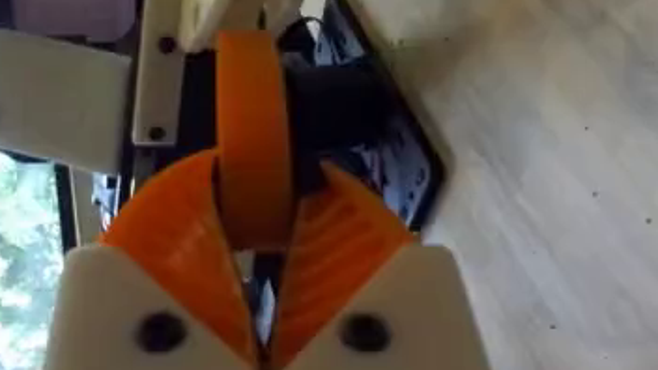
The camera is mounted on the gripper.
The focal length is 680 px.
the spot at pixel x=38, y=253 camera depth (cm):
337.2
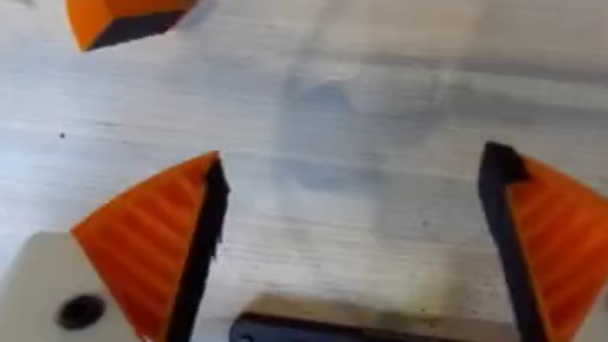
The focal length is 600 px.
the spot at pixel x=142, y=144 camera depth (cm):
35.1
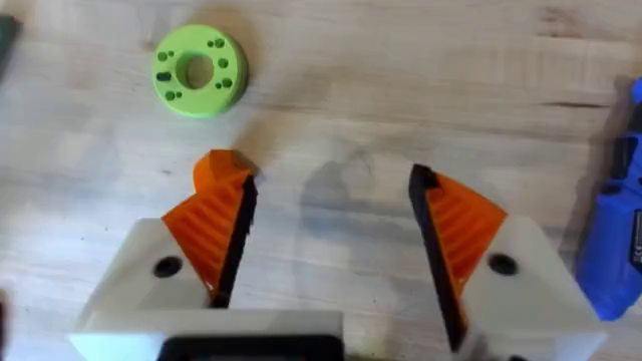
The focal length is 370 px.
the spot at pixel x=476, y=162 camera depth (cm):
35.3
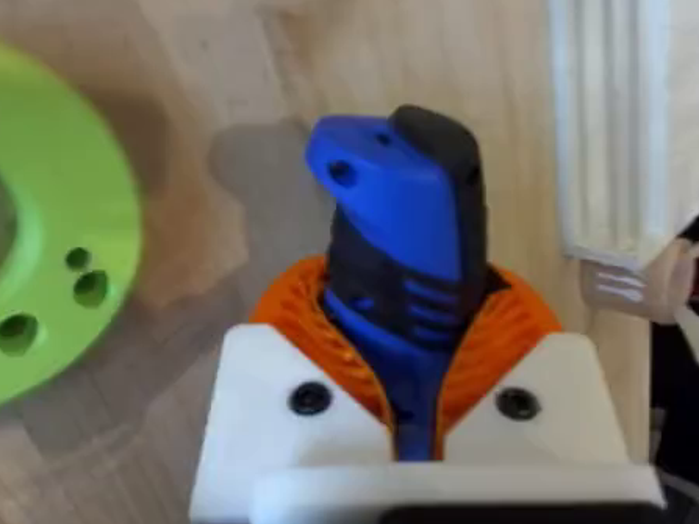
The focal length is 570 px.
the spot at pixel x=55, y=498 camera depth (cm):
17.6
